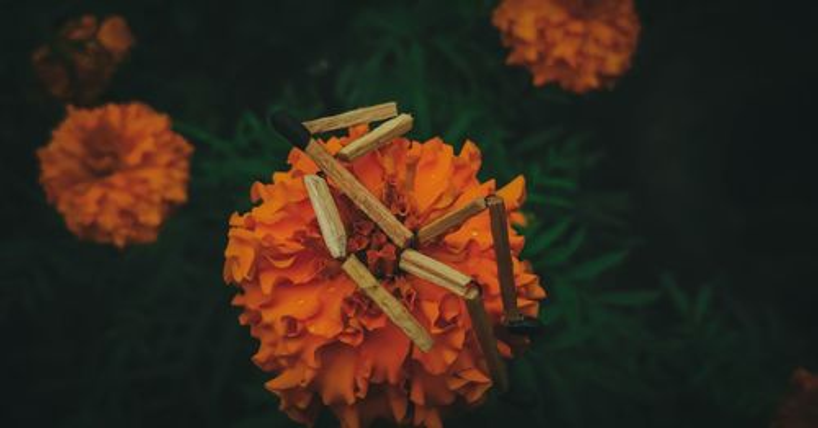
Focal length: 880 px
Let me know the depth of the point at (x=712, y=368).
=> ~0.292 meters
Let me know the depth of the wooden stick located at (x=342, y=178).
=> ~0.192 meters
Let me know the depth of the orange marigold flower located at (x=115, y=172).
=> ~0.295 meters
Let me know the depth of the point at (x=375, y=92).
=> ~0.294 meters
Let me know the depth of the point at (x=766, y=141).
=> ~0.390 meters
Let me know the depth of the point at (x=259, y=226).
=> ~0.202 meters
